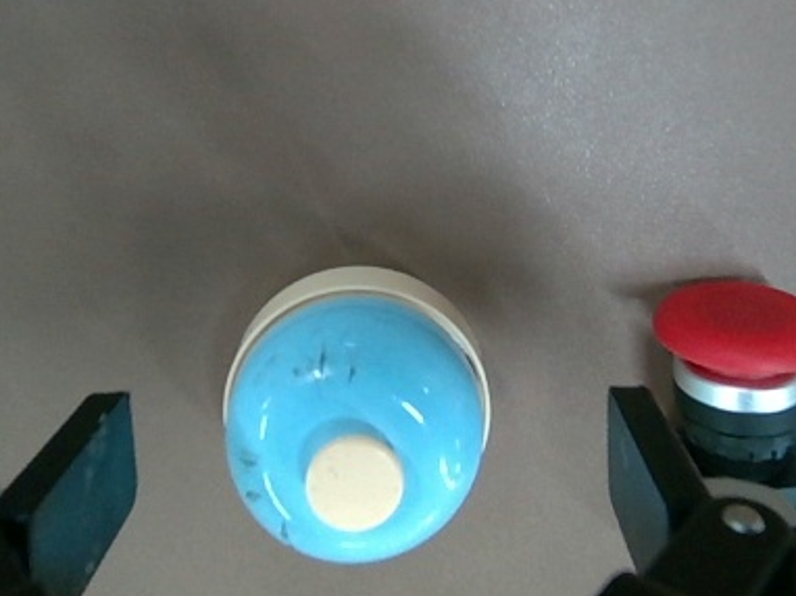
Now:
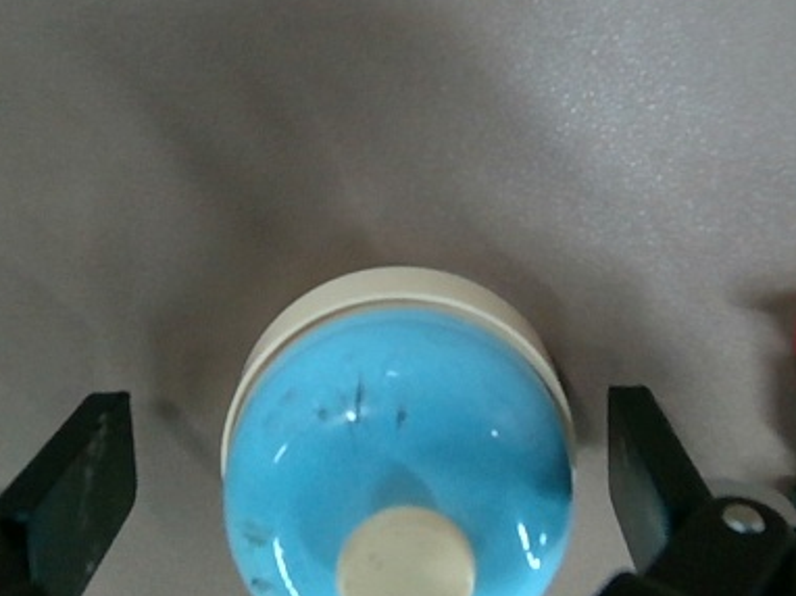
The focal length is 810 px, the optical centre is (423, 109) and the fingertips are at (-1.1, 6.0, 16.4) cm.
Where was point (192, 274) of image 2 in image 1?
[203, 271]
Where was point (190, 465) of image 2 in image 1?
[200, 419]
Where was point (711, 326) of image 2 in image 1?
[596, 310]
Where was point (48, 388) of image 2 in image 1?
[94, 362]
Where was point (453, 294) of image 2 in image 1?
[397, 286]
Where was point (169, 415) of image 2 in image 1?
[183, 386]
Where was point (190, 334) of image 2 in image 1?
[203, 315]
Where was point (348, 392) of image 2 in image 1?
[315, 356]
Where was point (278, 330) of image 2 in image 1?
[266, 313]
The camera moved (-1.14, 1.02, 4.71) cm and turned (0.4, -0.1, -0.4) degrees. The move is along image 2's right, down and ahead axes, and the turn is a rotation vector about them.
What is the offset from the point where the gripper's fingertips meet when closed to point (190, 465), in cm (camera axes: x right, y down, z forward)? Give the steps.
Match in image 1: (200, 419)
Lens distortion: small
Corrected for the turn = (200, 419) rotated by (-0.4, 0.1, 0.4) degrees = (199, 424)
Disparity in y = 424 − 465 = -41 px
Pixels from centre = 424 − 109 = 315 px
Depth = (focal length × move down − pixels from centre × move ahead) / disparity = (810 × 1.02 − 315 × 4.71) / (-41) = (826.2 − 1483.65) / (-41) = -657.45 / (-41) = 16.0 cm
Right of the camera = (x − centre x) × depth / focal length = (190 − 423) × 16.0 / 810 = -4.6 cm
Down from the camera = (y − centre y) × depth / focal length = (465 − 109) × 16.0 / 810 = 7.0 cm
Offset = (right, down, depth) − fingertips = (-4.6, 7.0, 16.0) − (-1.1, 6.0, 16.4) = (-3.5, 1.0, -0.4) cm
Between the fingers? maybe
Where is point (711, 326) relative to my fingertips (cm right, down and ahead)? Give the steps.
Match in image 1: (596, 310)
Lens distortion: small
Corrected for the turn = (596, 310) rotated by (-0.4, 0.1, 0.4) degrees = (596, 317)
Disparity in x = 596 − 711 = -115 px
Pixels from centre = 596 − 423 = 173 px
Depth = (focal length × move right − pixels from centre × move ahead) / disparity = (810 × (-1.14) − 173 × 4.71) / (-115) = (-923.4 − 814.83) / (-115) = -1738.23 / (-115) = 15.1 cm
Right of the camera = (x − centre x) × depth / focal length = (711 − 423) × 15.1 / 810 = 5.4 cm
Down from the camera = (y − centre y) × depth / focal length = (326 − 109) × 15.1 / 810 = 4.0 cm
Offset = (right, down, depth) − fingertips = (5.4, 4.0, 15.1) − (-1.1, 6.0, 16.4) = (6.5, -2.0, -1.3) cm
Between the fingers? no
